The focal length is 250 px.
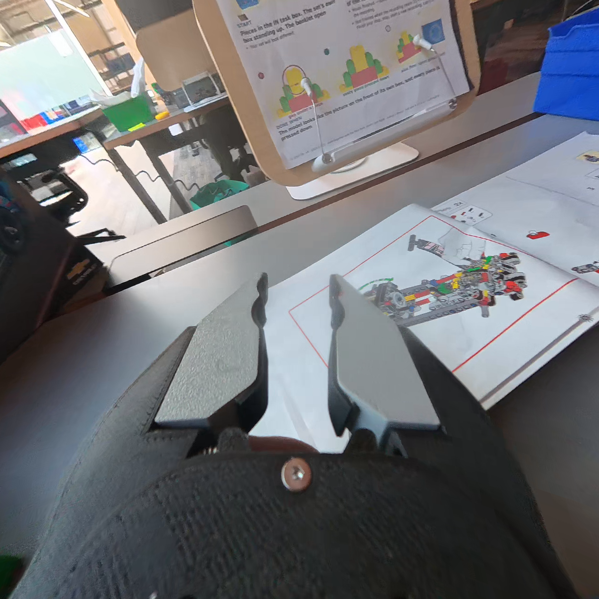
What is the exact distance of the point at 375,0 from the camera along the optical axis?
29.9cm

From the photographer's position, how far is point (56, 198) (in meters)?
1.870

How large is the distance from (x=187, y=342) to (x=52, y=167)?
187.9 centimetres

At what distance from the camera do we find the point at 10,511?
7.71 inches

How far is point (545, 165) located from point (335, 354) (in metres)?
0.412

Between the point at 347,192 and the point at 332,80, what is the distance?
5.45 inches

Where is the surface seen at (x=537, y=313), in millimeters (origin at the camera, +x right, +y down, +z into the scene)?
(160, 10, 169)

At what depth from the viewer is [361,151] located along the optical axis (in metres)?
0.321

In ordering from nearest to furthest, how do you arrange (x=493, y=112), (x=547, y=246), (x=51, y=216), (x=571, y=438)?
(x=571, y=438)
(x=547, y=246)
(x=51, y=216)
(x=493, y=112)

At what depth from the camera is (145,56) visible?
1.084 meters

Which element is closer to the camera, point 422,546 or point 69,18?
point 422,546

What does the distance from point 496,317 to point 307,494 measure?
19.2 centimetres

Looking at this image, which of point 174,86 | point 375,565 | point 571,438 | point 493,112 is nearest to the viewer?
point 375,565

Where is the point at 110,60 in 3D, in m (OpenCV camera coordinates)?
(-3.156, -3.983, 4.192)

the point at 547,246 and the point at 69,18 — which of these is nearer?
the point at 547,246

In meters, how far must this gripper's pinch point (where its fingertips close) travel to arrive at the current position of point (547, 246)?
0.244

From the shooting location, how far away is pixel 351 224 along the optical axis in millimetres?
338

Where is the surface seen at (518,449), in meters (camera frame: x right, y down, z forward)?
(0.130, 0.088, 0.148)

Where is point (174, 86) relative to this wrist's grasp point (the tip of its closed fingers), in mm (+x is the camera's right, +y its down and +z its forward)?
(-608, -1017, 1068)

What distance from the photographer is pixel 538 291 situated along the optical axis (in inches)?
7.03

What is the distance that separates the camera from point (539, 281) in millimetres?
183

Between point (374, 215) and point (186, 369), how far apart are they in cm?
32.3

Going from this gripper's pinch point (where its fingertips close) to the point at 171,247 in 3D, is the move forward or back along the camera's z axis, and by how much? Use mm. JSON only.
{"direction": "forward", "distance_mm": 268}

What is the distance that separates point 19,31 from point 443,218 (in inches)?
275.45

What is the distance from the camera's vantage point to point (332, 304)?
0.130 meters

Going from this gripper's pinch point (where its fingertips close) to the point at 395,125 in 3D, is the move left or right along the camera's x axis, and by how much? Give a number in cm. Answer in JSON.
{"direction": "right", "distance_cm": 12.2}
